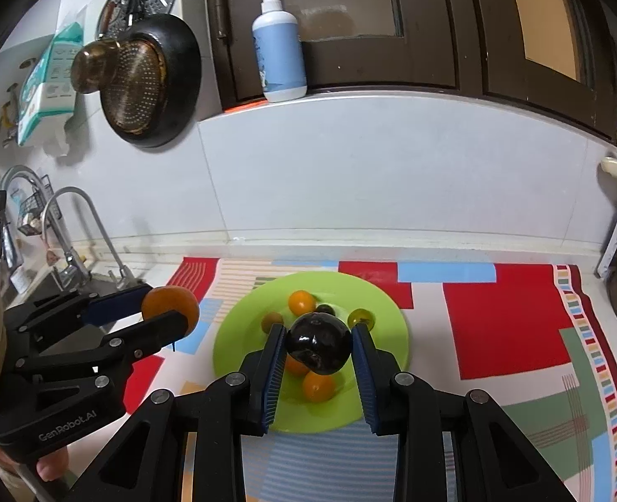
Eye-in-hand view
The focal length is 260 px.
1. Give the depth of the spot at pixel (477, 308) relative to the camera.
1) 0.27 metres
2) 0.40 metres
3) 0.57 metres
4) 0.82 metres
1
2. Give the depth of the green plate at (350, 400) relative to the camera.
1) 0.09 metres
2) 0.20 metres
2
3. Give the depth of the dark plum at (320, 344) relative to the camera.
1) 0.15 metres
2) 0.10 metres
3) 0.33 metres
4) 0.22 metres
2
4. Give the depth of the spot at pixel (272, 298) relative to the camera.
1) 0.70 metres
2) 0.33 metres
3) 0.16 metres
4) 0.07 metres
2
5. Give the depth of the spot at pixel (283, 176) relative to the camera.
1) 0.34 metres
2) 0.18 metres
1
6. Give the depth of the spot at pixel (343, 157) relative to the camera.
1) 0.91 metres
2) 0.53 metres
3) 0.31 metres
3
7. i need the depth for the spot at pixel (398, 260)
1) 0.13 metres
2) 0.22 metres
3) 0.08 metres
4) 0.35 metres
4
